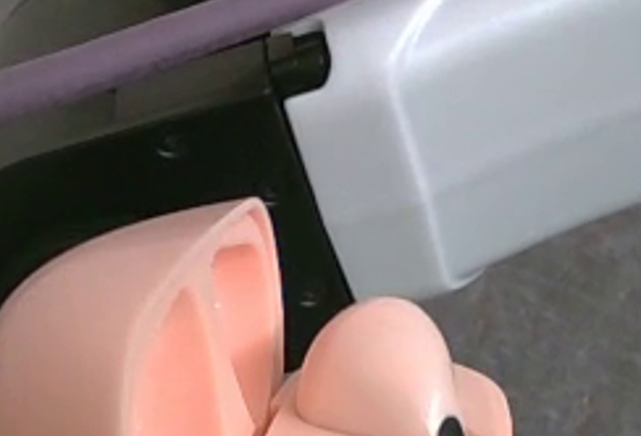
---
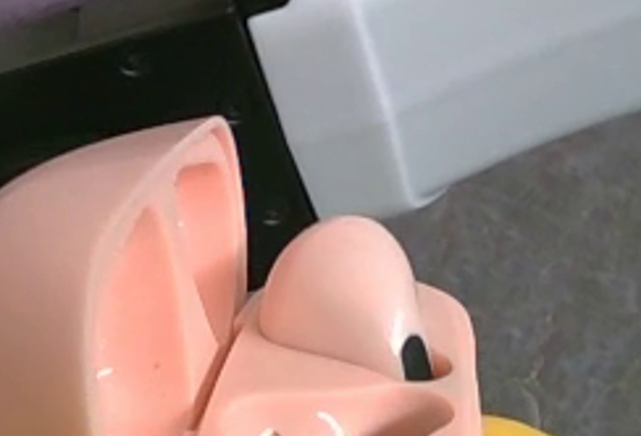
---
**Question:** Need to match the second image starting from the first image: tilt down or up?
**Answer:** down

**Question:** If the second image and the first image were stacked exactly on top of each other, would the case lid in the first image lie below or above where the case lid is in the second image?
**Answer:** below

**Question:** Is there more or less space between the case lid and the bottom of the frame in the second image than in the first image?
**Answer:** more

